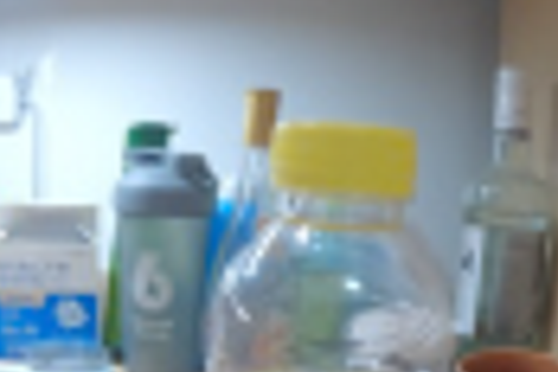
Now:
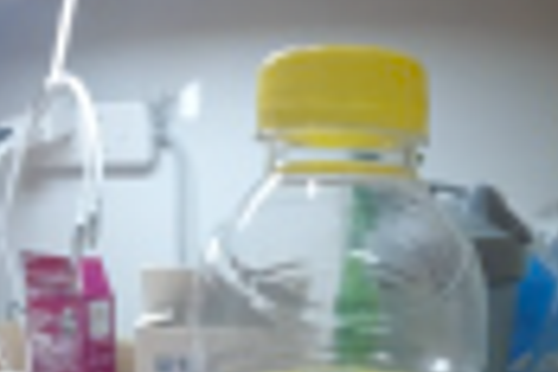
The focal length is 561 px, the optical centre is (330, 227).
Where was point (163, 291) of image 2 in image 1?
[2, 220]
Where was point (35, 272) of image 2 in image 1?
out of view
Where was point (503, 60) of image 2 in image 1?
[283, 45]
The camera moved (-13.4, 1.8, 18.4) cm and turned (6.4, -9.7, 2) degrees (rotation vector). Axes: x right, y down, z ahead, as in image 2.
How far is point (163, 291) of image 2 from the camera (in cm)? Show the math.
In image 1: (2, 220)
Lens distortion: too large to triangulate
Depth: about 37.7 cm
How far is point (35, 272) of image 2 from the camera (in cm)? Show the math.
In image 1: out of view, so can't triangulate
Depth: about 46.2 cm
